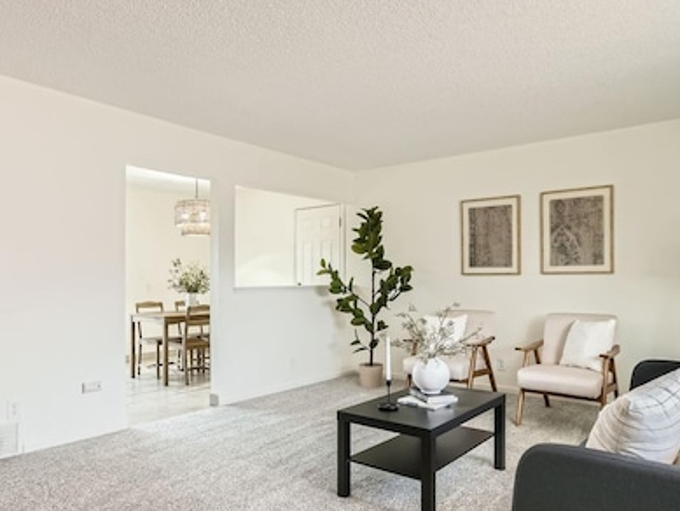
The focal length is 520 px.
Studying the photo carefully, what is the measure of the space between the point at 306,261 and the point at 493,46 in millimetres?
4066

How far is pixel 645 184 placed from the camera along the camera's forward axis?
4486 mm

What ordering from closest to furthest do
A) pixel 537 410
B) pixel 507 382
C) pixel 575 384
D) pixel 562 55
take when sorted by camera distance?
pixel 562 55 → pixel 575 384 → pixel 537 410 → pixel 507 382

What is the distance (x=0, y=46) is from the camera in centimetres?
299

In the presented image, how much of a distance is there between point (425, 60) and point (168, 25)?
4.75 feet

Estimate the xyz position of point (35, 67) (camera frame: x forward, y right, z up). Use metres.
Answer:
(3.27, -1.86, 1.15)

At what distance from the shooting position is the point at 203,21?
2.68 metres

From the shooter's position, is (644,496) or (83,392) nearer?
(644,496)

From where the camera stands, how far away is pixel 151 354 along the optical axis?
291 inches

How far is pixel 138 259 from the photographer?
7.40 metres

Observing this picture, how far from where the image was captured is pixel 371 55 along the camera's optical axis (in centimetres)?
307

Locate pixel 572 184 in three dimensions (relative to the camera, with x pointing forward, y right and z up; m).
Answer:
(4.86, 2.19, 0.66)

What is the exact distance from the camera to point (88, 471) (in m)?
3.06

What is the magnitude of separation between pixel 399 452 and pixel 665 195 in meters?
3.32

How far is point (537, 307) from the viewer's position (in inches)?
198

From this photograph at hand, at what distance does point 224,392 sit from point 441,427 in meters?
2.73

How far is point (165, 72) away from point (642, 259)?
409 cm

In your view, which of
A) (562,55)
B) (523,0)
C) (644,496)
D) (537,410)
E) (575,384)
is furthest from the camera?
(537,410)

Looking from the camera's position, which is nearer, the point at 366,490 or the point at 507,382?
the point at 366,490

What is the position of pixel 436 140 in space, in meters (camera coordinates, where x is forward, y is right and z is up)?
(4.97, 0.92, 1.08)

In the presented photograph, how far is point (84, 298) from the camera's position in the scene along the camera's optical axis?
12.5 feet

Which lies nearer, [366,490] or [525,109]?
[366,490]

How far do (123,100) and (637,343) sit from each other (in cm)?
464
